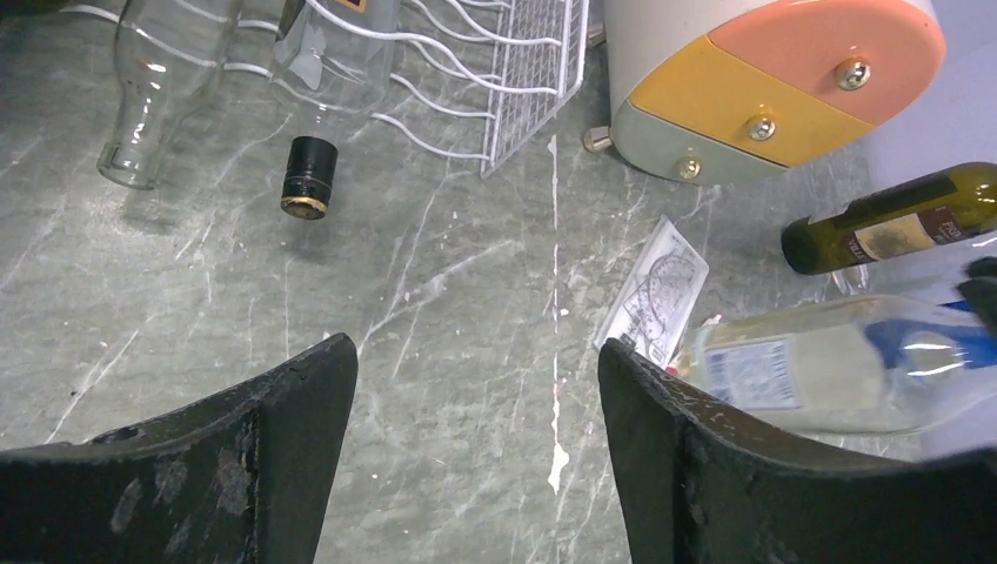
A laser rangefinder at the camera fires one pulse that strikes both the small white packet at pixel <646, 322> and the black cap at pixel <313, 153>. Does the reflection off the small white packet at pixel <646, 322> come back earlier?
No.
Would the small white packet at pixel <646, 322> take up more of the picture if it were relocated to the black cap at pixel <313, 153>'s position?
Yes.
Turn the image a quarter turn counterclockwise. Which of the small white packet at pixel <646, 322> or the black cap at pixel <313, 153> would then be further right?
The small white packet.
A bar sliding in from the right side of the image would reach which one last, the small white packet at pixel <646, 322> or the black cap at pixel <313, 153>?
The black cap.
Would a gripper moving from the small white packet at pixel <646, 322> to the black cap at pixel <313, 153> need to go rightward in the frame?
No.
